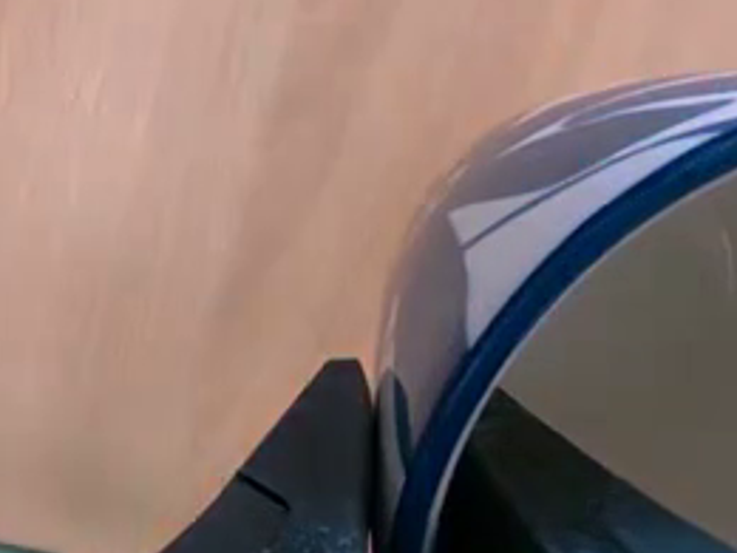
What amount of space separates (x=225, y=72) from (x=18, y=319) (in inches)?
2.91

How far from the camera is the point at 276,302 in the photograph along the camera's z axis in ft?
0.715

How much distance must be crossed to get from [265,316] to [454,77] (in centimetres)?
7.2

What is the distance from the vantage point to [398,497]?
7.9 centimetres

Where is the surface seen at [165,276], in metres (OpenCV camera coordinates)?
(-0.047, 0.000, 0.214)

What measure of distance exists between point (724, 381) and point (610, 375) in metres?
0.014

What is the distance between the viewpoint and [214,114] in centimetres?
21.2

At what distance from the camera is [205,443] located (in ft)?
0.715

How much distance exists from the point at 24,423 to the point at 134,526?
0.116 ft

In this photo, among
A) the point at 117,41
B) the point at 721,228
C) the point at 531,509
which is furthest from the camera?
the point at 117,41

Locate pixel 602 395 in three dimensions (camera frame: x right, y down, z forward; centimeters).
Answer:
(2.9, 1.5, 11.8)

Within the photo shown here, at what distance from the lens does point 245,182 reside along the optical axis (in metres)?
0.215

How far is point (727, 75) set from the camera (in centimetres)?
11.5

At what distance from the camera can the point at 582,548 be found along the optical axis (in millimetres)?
66

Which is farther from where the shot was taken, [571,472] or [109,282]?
[109,282]

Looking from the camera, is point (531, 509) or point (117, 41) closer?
point (531, 509)

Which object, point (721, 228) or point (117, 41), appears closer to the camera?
point (721, 228)

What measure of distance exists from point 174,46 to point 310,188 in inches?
1.77

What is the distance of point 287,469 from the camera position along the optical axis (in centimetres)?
7.8

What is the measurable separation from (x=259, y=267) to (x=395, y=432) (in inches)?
5.27

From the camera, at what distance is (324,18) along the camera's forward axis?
21.3cm

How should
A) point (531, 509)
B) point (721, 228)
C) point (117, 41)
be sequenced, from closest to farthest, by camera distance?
point (531, 509) → point (721, 228) → point (117, 41)

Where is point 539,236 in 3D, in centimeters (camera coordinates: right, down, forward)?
(1.4, -0.3, 7.9)
